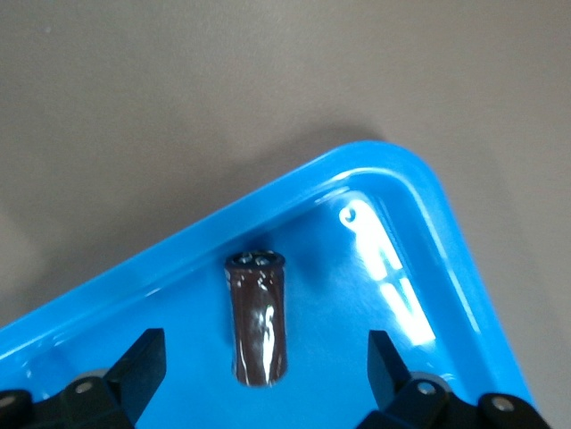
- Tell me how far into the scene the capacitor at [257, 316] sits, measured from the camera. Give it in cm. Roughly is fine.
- 16 centimetres
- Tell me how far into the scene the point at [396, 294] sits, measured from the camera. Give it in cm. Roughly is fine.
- 19 centimetres
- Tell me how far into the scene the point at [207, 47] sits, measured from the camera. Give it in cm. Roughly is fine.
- 16 centimetres
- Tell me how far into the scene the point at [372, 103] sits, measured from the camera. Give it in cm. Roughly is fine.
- 17 centimetres
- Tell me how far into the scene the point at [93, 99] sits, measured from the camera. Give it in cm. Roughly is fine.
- 17 centimetres
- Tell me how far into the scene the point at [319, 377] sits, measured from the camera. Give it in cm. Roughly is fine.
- 20 centimetres
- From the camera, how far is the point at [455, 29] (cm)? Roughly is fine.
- 16 centimetres
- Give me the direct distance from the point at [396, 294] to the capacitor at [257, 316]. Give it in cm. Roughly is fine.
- 8 centimetres
